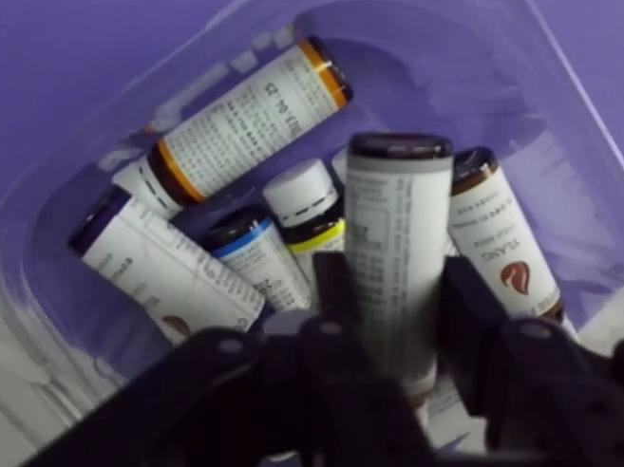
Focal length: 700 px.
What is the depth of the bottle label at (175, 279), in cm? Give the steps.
Real size ≈ 2.5 cm
Edge pixels: (149, 313), (200, 247)
Size in pixels = √((200 − 149)² + (313 − 247)²) = 83 px
Distance from the camera = focal length × real size ÷ size in pixels = 700 × 2.5 ÷ 83 = 21.1 cm
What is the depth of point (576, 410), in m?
0.097
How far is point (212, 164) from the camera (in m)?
0.212
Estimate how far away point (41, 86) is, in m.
0.228
